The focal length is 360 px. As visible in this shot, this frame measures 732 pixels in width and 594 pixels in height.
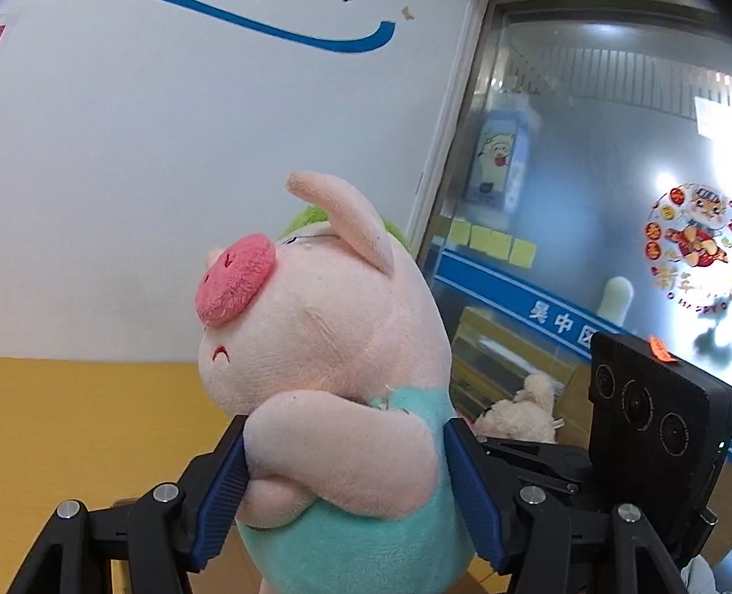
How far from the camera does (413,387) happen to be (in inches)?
4.57

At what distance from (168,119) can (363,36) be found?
0.543 metres

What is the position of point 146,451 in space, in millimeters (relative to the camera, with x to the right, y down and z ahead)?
(-392, 269, 502)

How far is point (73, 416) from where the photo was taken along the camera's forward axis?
0.486m

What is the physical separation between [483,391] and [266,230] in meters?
0.755

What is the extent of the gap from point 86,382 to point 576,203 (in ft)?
4.205

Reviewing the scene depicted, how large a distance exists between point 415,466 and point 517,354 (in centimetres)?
93.0

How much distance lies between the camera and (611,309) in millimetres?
720

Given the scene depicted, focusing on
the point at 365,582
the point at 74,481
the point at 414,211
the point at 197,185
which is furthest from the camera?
the point at 414,211

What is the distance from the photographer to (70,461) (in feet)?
1.279

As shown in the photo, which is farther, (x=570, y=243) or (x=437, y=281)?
(x=437, y=281)

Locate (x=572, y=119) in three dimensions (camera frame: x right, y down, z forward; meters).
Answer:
(0.592, -0.519, 0.797)

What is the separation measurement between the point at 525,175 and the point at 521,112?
8.79 inches

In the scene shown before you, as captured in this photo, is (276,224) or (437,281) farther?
(437,281)

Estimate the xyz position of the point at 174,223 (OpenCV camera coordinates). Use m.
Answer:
(-0.422, -0.172, 0.696)

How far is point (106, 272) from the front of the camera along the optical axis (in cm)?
63.4

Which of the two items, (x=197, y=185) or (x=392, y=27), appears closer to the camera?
(x=197, y=185)

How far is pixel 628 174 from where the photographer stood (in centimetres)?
68.5

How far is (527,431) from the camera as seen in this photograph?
69.3 centimetres

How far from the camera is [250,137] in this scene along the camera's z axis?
0.726m

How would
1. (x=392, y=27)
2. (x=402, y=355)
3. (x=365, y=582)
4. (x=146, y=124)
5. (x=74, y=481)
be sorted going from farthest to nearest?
(x=392, y=27) → (x=146, y=124) → (x=74, y=481) → (x=402, y=355) → (x=365, y=582)

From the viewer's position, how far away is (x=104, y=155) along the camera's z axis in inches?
21.55

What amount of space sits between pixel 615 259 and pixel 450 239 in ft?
1.774
